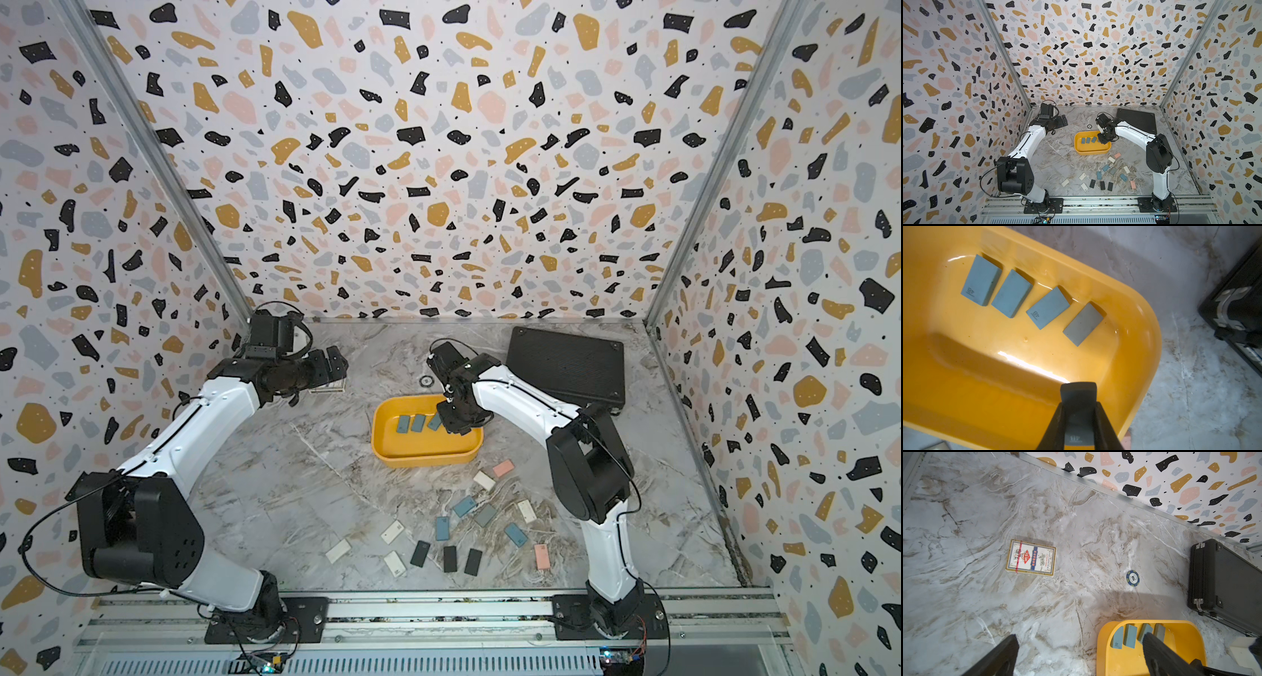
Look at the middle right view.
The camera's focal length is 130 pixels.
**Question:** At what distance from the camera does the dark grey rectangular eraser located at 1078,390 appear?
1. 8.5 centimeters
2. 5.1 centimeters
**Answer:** 1. 8.5 centimeters

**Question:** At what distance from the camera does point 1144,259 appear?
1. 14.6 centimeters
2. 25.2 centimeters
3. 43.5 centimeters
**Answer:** 1. 14.6 centimeters

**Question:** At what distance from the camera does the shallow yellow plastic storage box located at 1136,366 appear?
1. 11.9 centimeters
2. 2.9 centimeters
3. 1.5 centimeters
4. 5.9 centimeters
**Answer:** 1. 11.9 centimeters

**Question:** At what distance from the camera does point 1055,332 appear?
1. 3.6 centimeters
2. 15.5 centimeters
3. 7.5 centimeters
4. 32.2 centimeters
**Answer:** 2. 15.5 centimeters

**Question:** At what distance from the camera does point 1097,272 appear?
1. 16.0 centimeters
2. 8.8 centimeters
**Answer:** 2. 8.8 centimeters

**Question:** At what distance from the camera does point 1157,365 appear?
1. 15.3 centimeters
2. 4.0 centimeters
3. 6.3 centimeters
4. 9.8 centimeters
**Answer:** 4. 9.8 centimeters

